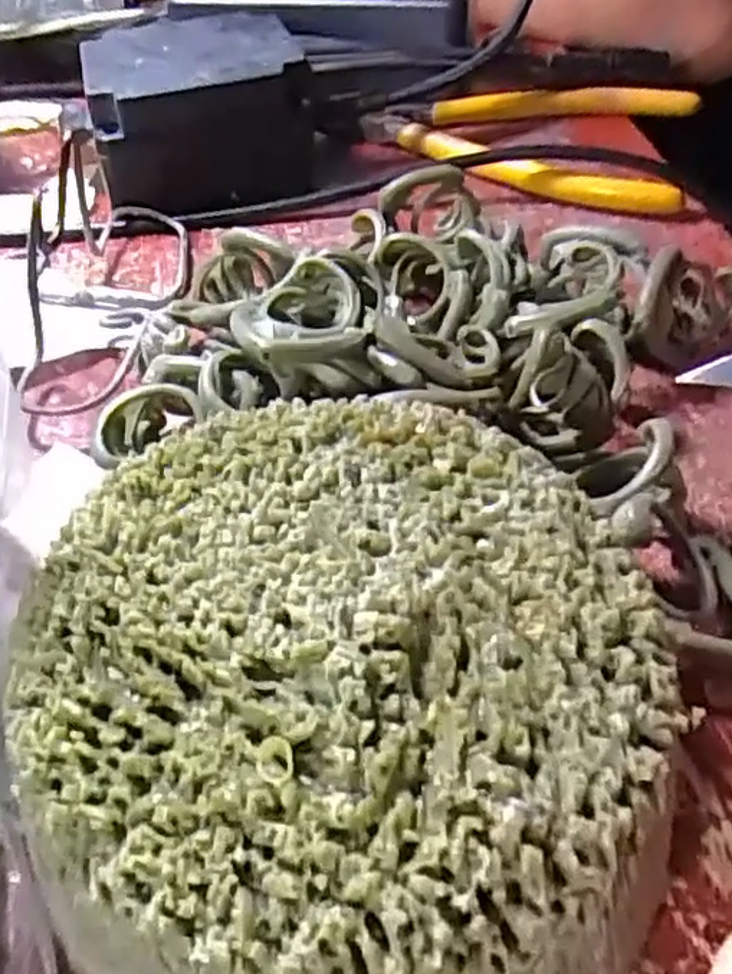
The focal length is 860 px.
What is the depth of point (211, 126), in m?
0.302
